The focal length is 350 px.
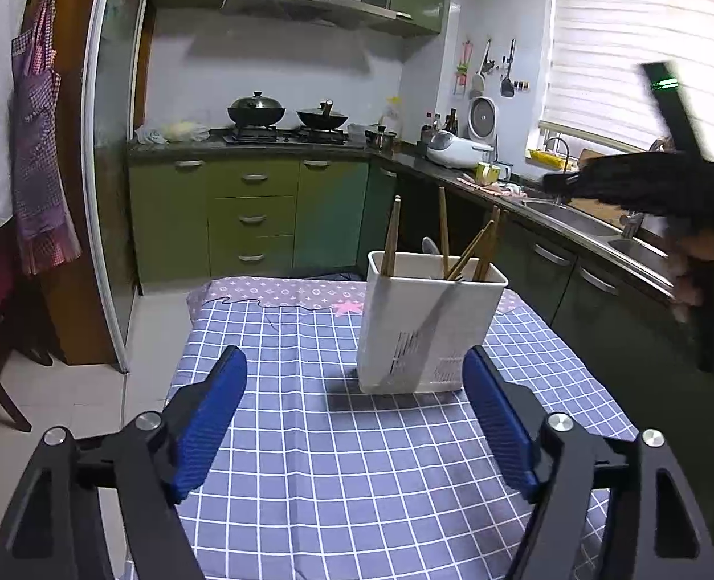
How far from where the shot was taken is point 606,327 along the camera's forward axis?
77.8 cm

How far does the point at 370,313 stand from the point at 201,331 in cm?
25.4

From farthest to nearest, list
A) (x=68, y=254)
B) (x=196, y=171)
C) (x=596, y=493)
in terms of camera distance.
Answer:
(x=196, y=171)
(x=68, y=254)
(x=596, y=493)

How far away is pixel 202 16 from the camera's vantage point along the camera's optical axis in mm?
1448

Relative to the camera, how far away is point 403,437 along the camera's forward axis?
1.139ft

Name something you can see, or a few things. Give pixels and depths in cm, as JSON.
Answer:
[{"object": "checked-cloth bench", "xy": [357, 487], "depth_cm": 28.9}]

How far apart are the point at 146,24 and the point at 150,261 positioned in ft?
4.345

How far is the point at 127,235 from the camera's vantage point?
1460mm

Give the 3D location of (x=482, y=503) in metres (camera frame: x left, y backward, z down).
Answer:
(-0.120, -0.277, 0.208)

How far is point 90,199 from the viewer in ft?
2.782

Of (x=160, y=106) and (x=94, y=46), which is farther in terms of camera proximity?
(x=160, y=106)

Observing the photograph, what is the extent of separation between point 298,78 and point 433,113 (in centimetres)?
89.1

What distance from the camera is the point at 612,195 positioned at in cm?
22.7

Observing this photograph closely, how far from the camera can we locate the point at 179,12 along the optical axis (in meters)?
1.369

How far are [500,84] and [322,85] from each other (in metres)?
1.128

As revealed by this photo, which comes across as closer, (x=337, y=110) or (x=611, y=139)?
(x=611, y=139)

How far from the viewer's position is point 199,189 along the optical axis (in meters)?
1.520

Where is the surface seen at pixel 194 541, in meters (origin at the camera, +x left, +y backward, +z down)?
(0.130, -0.209, 0.209)
